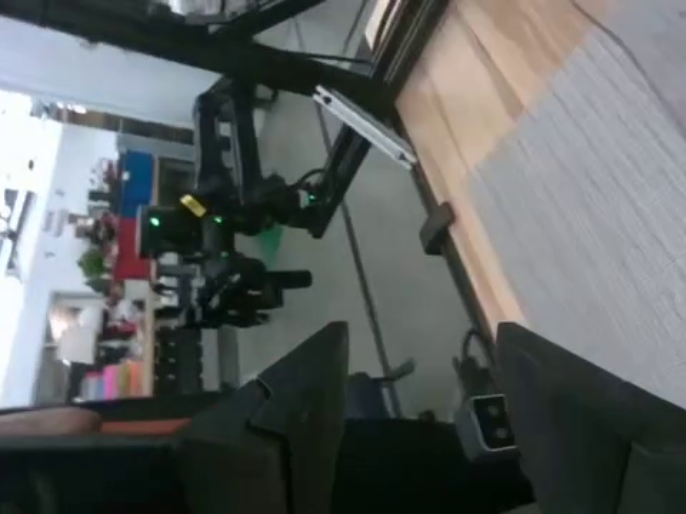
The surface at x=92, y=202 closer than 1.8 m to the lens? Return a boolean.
false
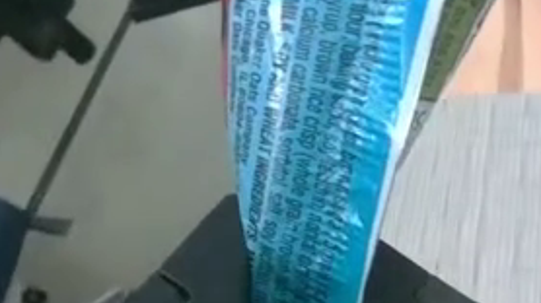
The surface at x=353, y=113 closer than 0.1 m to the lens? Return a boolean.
true
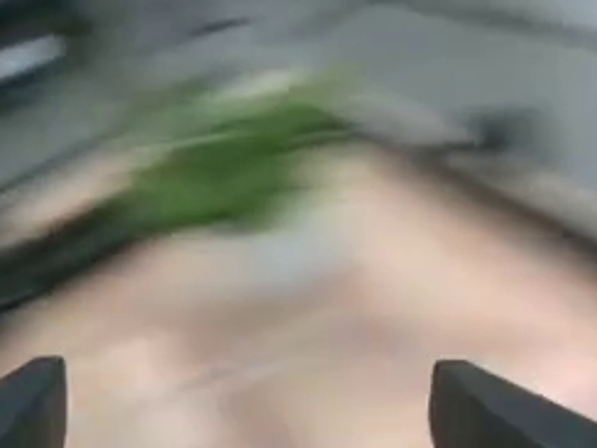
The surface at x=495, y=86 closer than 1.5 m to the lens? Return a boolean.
false
